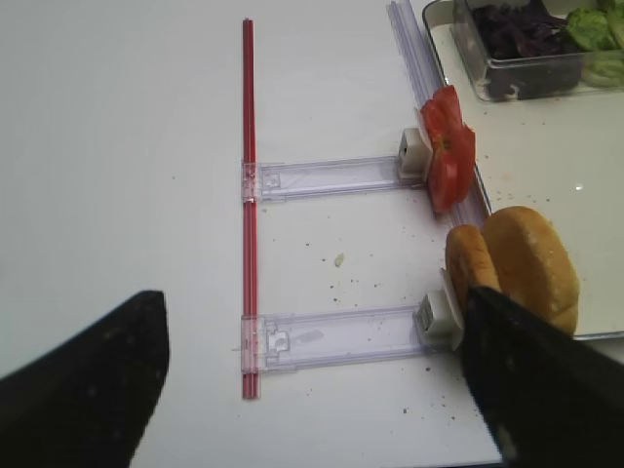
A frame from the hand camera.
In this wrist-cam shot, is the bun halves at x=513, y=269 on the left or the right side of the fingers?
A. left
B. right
B. right
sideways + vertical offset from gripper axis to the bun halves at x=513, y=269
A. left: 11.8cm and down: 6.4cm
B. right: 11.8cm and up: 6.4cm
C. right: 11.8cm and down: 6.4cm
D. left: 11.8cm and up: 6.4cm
C. right: 11.8cm and down: 6.4cm
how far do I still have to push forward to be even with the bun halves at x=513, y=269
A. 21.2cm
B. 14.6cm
B. 14.6cm
